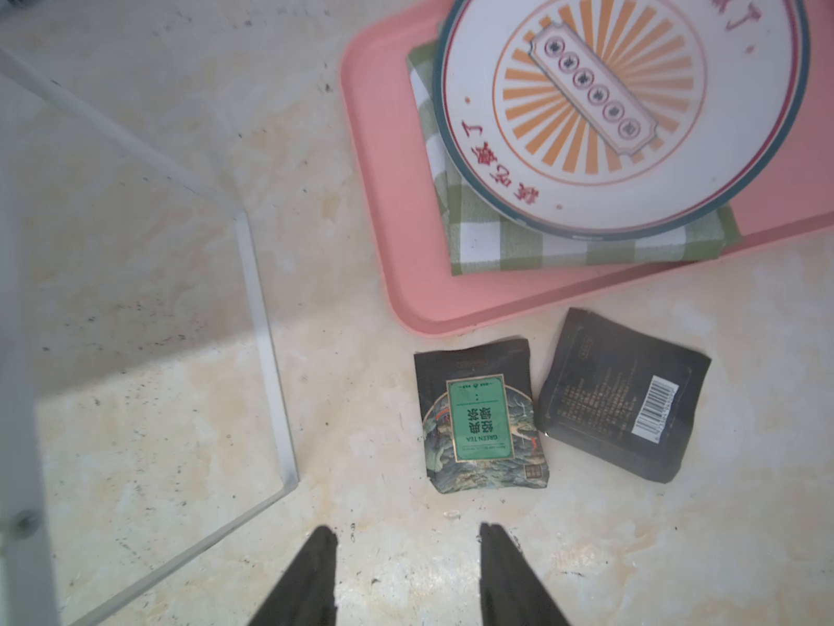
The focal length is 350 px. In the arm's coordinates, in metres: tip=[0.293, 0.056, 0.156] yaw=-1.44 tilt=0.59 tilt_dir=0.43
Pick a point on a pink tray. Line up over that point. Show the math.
Pink tray: at (388, 216)
Where the gripper would land: (451, 438)
Offset right in the image ≈ -0.044 m
Offset up in the image ≈ 0.141 m
Image right, in the arm's axes = (cos(yaw), sin(yaw)) = (cos(-1.44), sin(-1.44)) = (0.130, -0.991)
Image up, in the arm's axes = (-sin(yaw), cos(yaw)) = (0.991, 0.130)
Move = offset right * image right + offset up * image up = -0.044 * (0.130, -0.991) + 0.141 * (0.991, 0.130) = (0.134, 0.062) m
Target = tip + move = (0.293, 0.056) + (0.134, 0.062) = (0.427, 0.118) m
Distance to move = sqrt(0.134^2 + 0.062^2) = 0.148 m
Lined up before moving (within 0.02 m)? 0.148 >= 0.02, so no
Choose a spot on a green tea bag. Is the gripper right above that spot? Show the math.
Green tea bag: at (480, 417)
Where the gripper would land: (451, 438)
Offset right in the image ≈ 0.018 m
Offset up in the image ≈ 0.013 m
Image right, in the arm's axes = (cos(yaw), sin(yaw)) = (cos(-1.44), sin(-1.44)) = (0.130, -0.991)
Image up, in the arm's axes = (-sin(yaw), cos(yaw)) = (0.991, 0.130)
Move = offset right * image right + offset up * image up = 0.018 * (0.130, -0.991) + 0.013 * (0.991, 0.130) = (0.015, -0.016) m
Target = tip + move = (0.293, 0.056) + (0.015, -0.016) = (0.308, 0.040) m
Distance to move = sqrt(0.015^2 + (-0.016)^2) = 0.022 m
Lined up (within 0.02 m)? 0.022 >= 0.02, so no
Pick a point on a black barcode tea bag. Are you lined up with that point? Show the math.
Black barcode tea bag: at (621, 395)
Where the gripper would land: (451, 438)
Offset right in the image ≈ 0.103 m
Offset up in the image ≈ 0.028 m
Image right, in the arm's axes = (cos(yaw), sin(yaw)) = (cos(-1.44), sin(-1.44)) = (0.130, -0.991)
Image up, in the arm's axes = (-sin(yaw), cos(yaw)) = (0.991, 0.130)
Move = offset right * image right + offset up * image up = 0.103 * (0.130, -0.991) + 0.028 * (0.991, 0.130) = (0.041, -0.098) m
Target = tip + move = (0.293, 0.056) + (0.041, -0.098) = (0.334, -0.042) m
Distance to move = sqrt(0.041^2 + (-0.098)^2) = 0.106 m
Lined up (within 0.02 m)? 0.106 >= 0.02, so no
